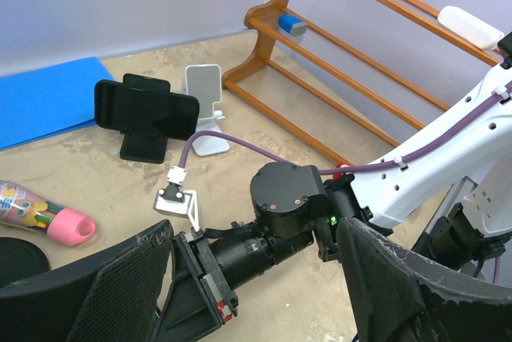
> Of the two upright gridlines in a rule-of-thirds overlay, which one, right or left, is more distant from the phone?
Right
> In the camera view, does sliding the phone toward the pink bottle located at (3, 199) mean moving it right or left?
Left
> In a selfie-style mirrored version of this photo, is the pink bottle located at (3, 199) on the left side?
No
